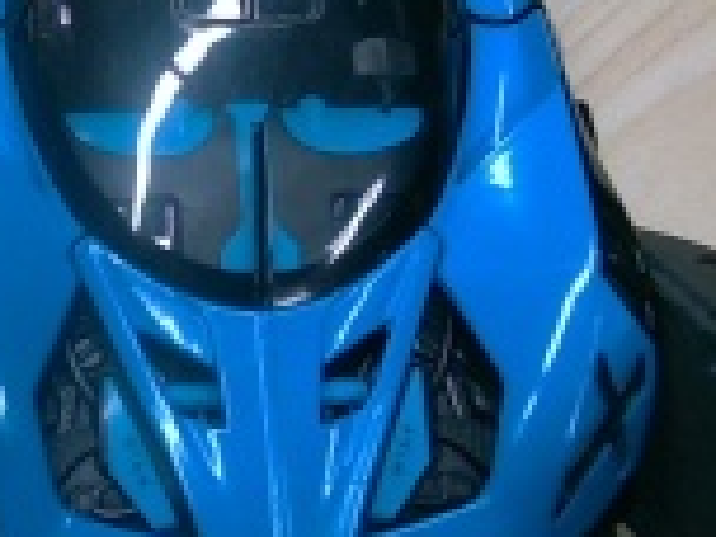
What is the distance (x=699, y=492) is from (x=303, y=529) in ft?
0.099

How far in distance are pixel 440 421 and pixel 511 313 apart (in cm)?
1.0

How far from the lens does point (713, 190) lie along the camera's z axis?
131 millimetres

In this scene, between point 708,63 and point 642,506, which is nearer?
point 642,506

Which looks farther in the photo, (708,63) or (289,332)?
(708,63)

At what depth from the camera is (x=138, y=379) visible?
0.247 feet

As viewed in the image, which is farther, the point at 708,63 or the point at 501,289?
the point at 708,63

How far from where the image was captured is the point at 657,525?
8.9 cm

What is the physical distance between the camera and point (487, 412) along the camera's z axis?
80 mm

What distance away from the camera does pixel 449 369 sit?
3.19 inches

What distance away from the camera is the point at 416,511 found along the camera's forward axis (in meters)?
0.077

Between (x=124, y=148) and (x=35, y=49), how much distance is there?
12 millimetres

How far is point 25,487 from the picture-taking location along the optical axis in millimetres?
72

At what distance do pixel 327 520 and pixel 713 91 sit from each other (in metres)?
0.089

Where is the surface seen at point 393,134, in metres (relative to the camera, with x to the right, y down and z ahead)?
(0.003, -0.011, 0.087)

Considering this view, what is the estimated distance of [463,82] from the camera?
91mm

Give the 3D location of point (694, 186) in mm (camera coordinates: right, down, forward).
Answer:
(39, -10, 131)

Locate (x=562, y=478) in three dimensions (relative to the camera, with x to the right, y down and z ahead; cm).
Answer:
(1.5, 1.5, 8.0)

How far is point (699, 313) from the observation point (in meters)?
0.083
